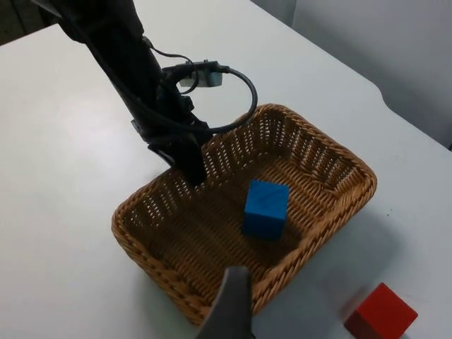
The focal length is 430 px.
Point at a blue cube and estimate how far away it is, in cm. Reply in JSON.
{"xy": [267, 200], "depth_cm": 51.6}
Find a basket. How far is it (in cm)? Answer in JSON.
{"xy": [176, 229], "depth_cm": 55.4}
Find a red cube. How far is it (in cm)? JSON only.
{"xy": [383, 317], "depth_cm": 45.5}
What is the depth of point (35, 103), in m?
0.683
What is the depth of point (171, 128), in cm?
45.8
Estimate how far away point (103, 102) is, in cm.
69.1
